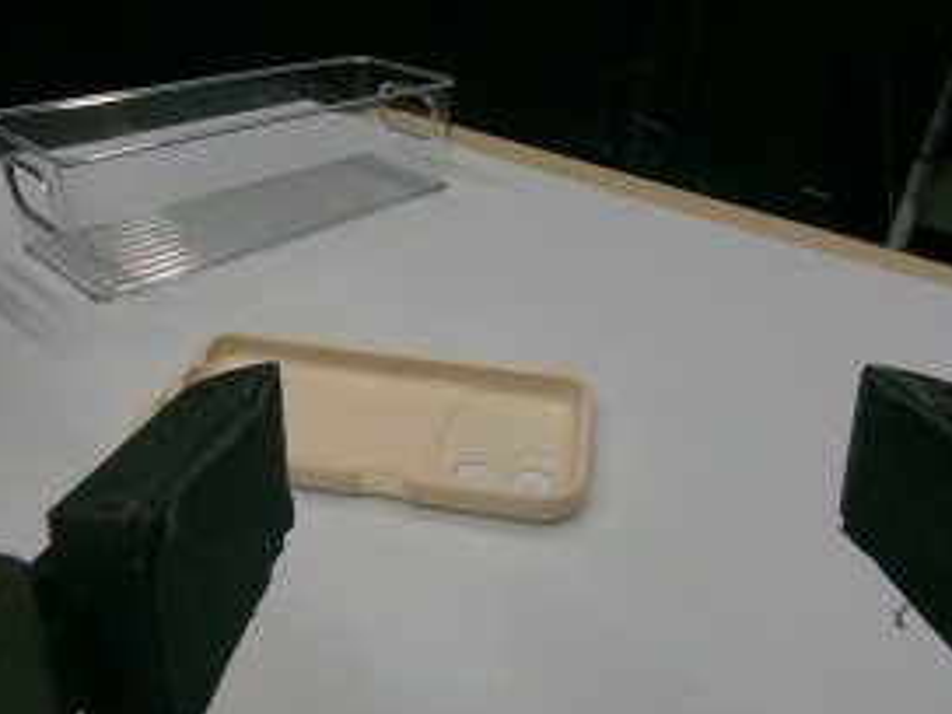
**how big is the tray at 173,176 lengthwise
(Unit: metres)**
That's around 0.256 m.

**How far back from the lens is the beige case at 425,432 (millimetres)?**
Maybe 300 mm.

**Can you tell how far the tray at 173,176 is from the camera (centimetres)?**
It's about 38.0 cm away.

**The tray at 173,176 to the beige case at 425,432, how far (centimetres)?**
I get 19.8 cm.

